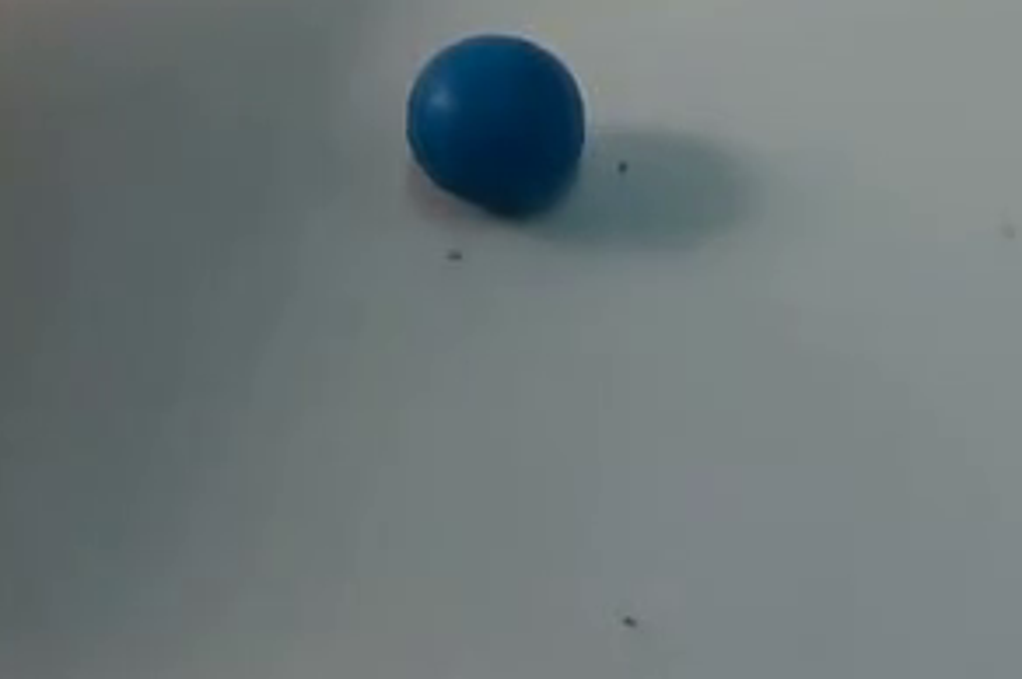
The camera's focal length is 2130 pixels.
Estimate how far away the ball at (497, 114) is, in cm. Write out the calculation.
Physical size: about 4.5 cm
Edges: (497, 36), (497, 218)
Size in the image = 218 - 36 = 182 px
Distance = focal length * physical size / size in the image = 2130 * 4.5 / 182 = 52.7 cm
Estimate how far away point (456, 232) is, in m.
0.529
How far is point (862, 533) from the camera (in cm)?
46.1
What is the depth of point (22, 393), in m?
0.501
